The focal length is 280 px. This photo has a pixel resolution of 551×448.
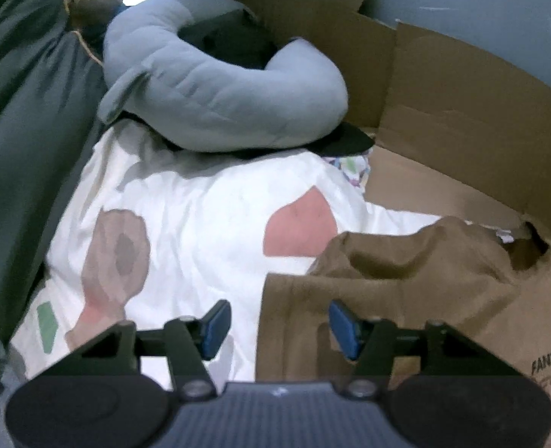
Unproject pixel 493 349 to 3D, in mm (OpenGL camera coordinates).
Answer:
(199, -112, -183)

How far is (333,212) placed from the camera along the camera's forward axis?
0.245 m

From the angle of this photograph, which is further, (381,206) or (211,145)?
(381,206)

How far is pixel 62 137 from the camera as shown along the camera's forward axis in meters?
0.199

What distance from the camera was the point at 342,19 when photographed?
31.6 cm

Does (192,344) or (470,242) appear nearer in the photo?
(192,344)

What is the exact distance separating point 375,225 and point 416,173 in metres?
0.183

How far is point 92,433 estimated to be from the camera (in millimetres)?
35

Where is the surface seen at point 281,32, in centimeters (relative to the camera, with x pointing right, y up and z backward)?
(0.6, 28.3, -35.0)

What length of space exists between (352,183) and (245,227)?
15.3 cm

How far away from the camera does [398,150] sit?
439 mm

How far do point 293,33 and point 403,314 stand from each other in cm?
38.9

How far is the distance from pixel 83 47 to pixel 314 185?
30.6 cm

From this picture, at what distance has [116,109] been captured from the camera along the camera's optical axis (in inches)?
7.25

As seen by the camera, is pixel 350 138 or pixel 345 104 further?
pixel 350 138

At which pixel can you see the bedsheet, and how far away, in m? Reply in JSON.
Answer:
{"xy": [191, 214], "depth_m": 0.224}

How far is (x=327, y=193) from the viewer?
253mm

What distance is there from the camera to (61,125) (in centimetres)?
19.5
